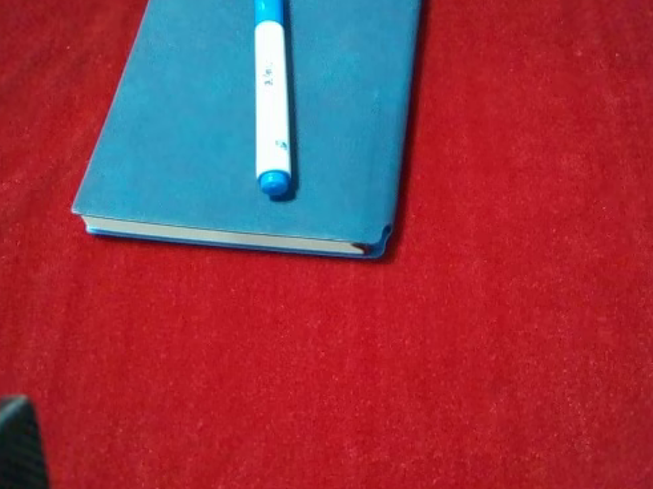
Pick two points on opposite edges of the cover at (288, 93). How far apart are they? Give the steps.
Physical size: about 15.1 cm
Edge pixels: (122, 77), (408, 105)
Apparent size = sqrt((408 - 122)^2 + (105 - 77)^2) = 287 px
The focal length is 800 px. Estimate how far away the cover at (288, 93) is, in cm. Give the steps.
Depth = focal length * physical size / apparent size = 800 * 15.1 / 287 = 42.1 cm
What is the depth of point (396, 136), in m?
0.404
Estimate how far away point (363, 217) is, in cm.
37.7
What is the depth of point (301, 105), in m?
0.413
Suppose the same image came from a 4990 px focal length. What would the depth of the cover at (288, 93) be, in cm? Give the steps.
Depth = focal length * physical size / apparent size = 4990 * 15.1 / 287 = 262.5 cm
